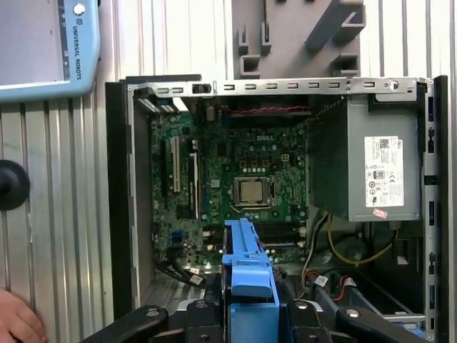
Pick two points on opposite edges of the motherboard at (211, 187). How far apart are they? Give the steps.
Actual span ~ 24.1 cm
Edges: (153, 189), (305, 185)
Apparent span = sqrt((305 - 153)**2 + (189 - 185)**2) = 152 px
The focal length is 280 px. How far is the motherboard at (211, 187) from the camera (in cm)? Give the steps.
Distance from the camera = focal length * actual span / apparent span = 280 * 24.1 / 152 = 44.4 cm
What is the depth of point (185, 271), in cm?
39.7
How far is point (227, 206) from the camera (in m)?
0.449
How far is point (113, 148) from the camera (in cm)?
29.2
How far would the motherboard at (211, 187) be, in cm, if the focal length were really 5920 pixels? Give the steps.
Distance from the camera = focal length * actual span / apparent span = 5920 * 24.1 / 152 = 938.6 cm
